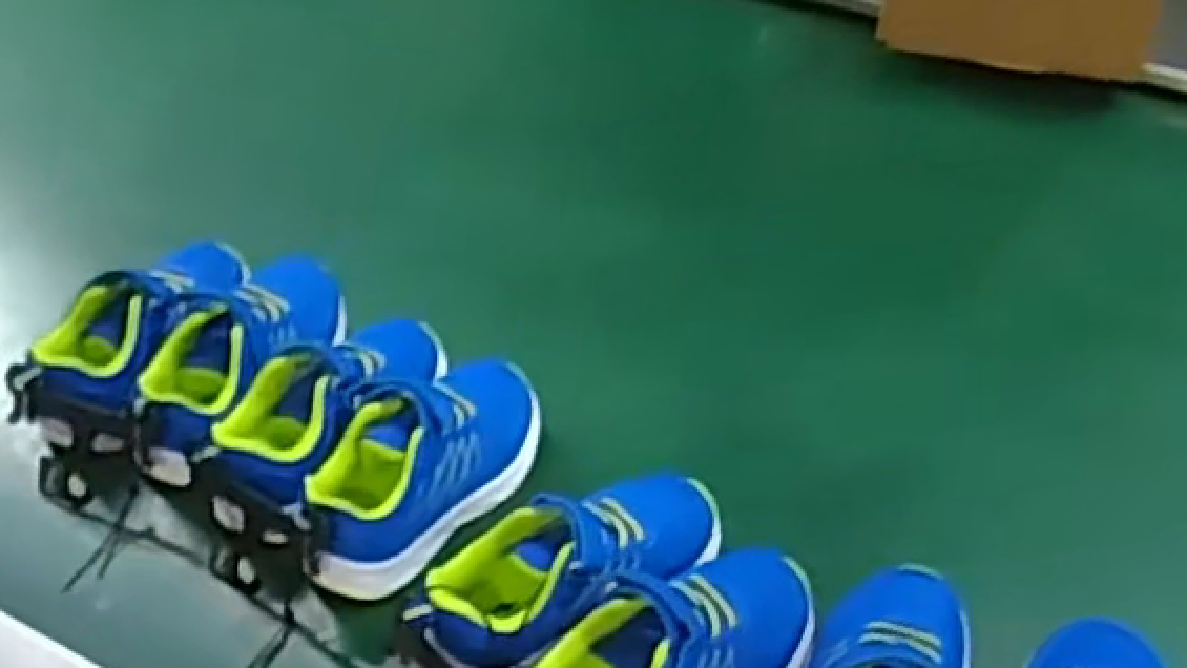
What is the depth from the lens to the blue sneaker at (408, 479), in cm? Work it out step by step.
Edge pixels: (307, 571), (528, 380)
True size across the line of sight ≈ 15.7 cm
Size in the image = sqrt((528 - 307)^2 + (571 - 380)^2) = 292 px
Focal length ≈ 1270 px
Depth = focal length * true size / size in the image = 1270 * 15.7 / 292 = 68.3 cm
